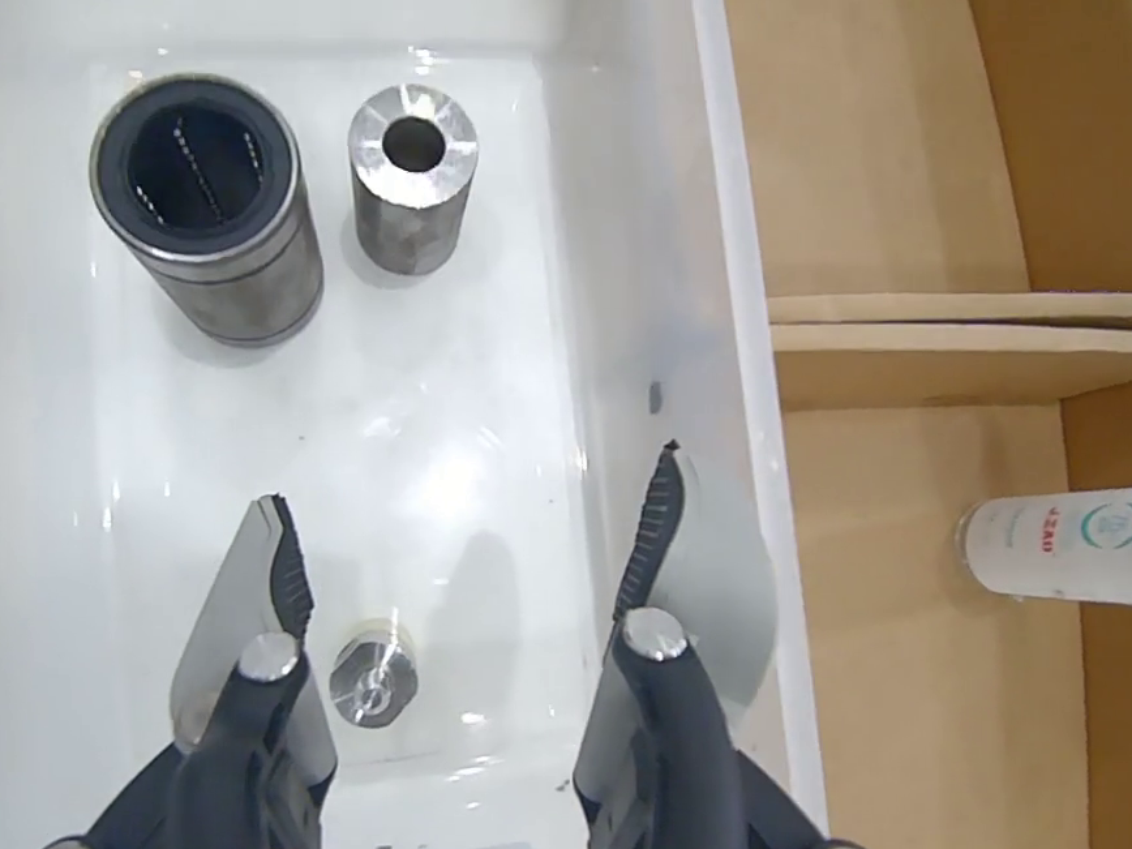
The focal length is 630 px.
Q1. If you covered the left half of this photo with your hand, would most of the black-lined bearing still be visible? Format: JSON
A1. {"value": "no"}

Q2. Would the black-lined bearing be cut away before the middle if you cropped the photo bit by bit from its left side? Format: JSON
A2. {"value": "yes"}

